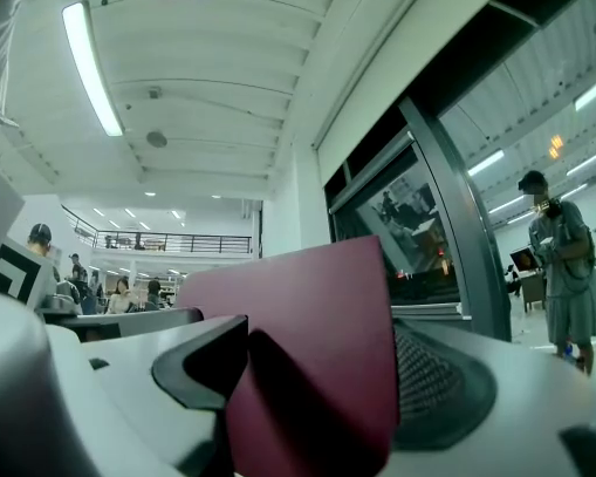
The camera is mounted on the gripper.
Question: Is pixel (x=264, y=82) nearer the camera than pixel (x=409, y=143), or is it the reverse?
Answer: pixel (x=409, y=143)

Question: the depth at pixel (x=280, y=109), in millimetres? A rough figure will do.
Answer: 1418 mm

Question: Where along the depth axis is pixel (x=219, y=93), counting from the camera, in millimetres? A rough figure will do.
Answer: 1198 mm

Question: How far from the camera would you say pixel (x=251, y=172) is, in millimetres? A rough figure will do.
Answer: 2226 mm

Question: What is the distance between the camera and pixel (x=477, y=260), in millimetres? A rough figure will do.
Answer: 382 mm

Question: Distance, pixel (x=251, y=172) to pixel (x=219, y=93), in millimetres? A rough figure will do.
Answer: 1093 mm

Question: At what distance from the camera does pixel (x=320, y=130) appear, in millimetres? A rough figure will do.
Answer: 1369 mm

